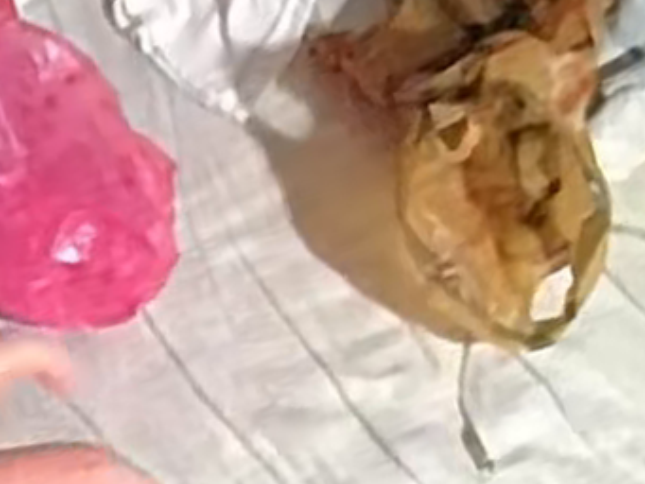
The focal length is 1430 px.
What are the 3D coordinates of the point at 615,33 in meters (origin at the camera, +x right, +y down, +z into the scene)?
(0.193, -0.137, 0.930)

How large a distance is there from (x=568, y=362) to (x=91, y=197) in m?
0.306

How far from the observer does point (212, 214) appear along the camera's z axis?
3.077ft

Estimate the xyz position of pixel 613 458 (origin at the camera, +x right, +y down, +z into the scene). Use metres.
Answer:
(0.175, 0.130, 0.855)

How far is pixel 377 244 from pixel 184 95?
0.171 metres

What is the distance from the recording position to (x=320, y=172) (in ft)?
3.127

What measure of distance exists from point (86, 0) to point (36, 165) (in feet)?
0.799

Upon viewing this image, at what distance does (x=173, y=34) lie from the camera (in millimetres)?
998

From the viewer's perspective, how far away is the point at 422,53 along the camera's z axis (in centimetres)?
94.2

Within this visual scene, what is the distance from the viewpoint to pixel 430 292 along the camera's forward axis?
865mm

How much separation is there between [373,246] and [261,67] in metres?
0.152

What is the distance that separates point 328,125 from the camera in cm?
96.4

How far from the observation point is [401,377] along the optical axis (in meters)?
0.881

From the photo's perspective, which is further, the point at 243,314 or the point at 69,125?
the point at 243,314

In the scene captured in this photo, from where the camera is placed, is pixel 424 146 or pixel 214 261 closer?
pixel 424 146

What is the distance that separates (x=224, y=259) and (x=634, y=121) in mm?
280

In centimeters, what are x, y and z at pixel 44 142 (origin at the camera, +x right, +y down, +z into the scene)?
(-15.7, -5.6, 82.0)

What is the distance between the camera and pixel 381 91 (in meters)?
0.952

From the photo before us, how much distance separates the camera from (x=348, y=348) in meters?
0.891

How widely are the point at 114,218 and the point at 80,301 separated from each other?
56mm
